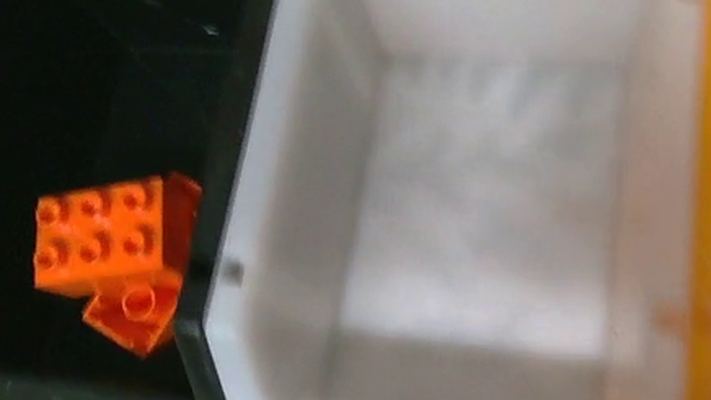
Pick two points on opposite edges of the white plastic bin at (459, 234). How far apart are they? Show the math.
True span ≈ 11.9 cm
Opposite edges: (242, 169), (691, 195)
Apparent span = √((691 - 242)² + (195 - 169)²) = 450 px
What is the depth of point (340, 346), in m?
0.240
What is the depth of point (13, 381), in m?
0.195
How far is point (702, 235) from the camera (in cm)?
15.2
